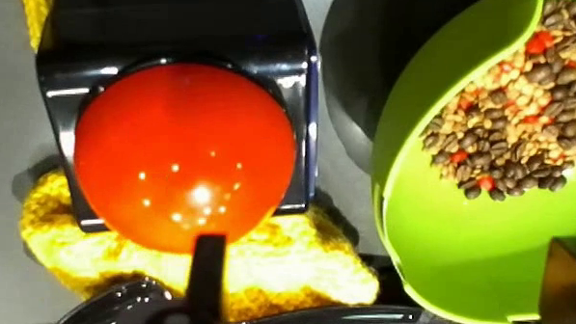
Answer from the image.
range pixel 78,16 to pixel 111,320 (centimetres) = 18.0
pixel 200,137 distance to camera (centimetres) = 25.7
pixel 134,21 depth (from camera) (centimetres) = 28.8
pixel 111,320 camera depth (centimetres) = 39.1
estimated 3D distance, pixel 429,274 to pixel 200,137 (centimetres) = 18.0
